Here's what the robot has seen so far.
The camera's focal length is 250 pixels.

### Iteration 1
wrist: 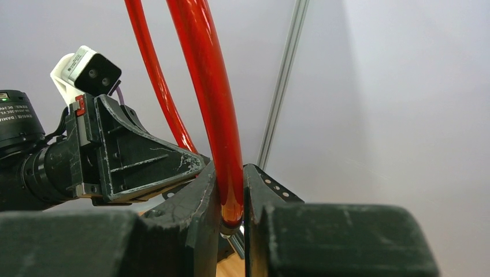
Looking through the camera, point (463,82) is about 550 millimeters away.
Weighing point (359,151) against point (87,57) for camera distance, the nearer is point (87,57).
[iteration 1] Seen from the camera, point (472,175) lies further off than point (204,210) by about 469 millimeters.

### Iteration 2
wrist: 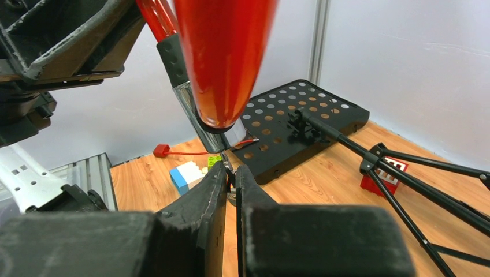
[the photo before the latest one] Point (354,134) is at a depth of 752 millimeters.
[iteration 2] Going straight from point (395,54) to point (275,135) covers 376 millimeters.
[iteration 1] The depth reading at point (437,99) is 589 millimeters.
